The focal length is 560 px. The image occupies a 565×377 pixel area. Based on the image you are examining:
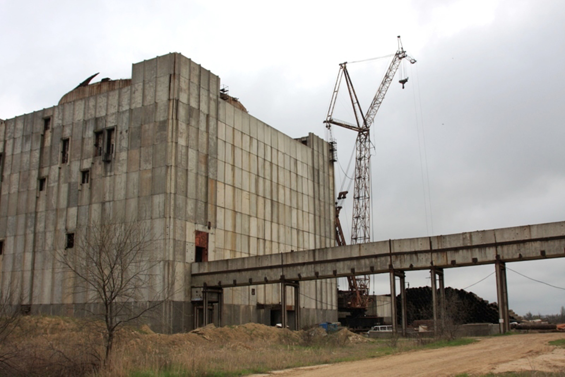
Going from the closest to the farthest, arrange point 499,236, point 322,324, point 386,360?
point 386,360 < point 499,236 < point 322,324

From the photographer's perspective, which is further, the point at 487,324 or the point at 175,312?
the point at 175,312

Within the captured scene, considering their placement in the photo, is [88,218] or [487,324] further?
[88,218]

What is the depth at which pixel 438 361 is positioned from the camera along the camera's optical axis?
68.3ft

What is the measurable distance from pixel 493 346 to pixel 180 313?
2670 cm

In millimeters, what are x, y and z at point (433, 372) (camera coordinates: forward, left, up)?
(17734, -4760, -5781)

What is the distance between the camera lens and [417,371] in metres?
18.2

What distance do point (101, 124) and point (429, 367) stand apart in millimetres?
40301

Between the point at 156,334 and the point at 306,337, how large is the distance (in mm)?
9611

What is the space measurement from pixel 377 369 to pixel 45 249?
1598 inches

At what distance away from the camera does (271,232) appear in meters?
57.9

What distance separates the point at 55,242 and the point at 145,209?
10.7 m

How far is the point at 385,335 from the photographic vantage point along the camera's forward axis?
1772 inches

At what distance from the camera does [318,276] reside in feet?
139

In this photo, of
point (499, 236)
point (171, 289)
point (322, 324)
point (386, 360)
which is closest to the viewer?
point (386, 360)

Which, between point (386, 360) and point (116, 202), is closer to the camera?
point (386, 360)

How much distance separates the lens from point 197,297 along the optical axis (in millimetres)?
46938

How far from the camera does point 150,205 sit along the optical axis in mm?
46312

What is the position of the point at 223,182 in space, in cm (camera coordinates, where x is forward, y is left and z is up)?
(5175, 541, 53)

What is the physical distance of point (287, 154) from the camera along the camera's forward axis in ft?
205

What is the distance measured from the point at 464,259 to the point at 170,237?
22.6m

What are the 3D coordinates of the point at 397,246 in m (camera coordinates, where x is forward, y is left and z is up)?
(39.03, -7.97, -4.04)

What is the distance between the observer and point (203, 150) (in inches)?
1964
